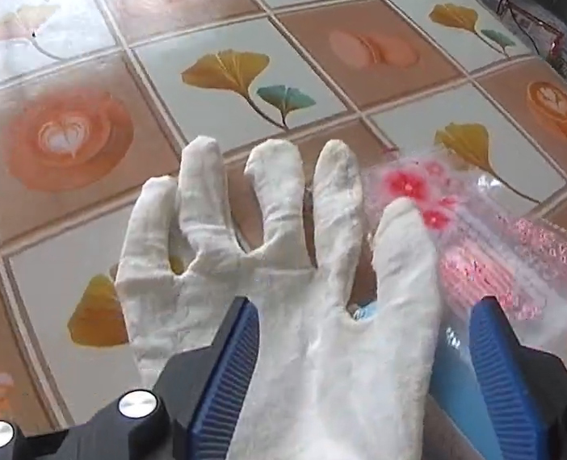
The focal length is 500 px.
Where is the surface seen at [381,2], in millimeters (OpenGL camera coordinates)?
(70, 171, -341)

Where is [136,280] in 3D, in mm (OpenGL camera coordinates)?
(-56, -19, -183)

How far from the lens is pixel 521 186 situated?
261mm

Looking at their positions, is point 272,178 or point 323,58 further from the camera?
point 323,58

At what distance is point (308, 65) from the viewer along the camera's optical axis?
0.937ft

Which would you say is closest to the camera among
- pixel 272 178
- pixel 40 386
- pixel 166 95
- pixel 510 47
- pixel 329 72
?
pixel 40 386

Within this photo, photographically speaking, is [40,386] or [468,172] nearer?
[40,386]

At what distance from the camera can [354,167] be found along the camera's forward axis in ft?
0.726

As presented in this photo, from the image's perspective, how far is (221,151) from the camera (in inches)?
9.39

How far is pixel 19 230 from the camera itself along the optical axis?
0.645ft

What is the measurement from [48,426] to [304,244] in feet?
0.410

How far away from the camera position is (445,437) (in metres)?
0.158

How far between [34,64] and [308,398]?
0.228m

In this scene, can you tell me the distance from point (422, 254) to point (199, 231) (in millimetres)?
88

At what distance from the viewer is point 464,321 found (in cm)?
16.8

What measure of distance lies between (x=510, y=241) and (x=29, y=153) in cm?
22.6

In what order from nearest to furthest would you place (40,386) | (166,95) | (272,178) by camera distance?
(40,386) → (272,178) → (166,95)

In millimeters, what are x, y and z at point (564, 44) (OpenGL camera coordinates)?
(774, 516, -1161)

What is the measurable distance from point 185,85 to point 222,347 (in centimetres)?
19.3

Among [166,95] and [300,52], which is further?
[300,52]

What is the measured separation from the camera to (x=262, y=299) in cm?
19.1

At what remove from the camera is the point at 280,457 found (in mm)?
157

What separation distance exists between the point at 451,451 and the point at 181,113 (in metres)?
0.199
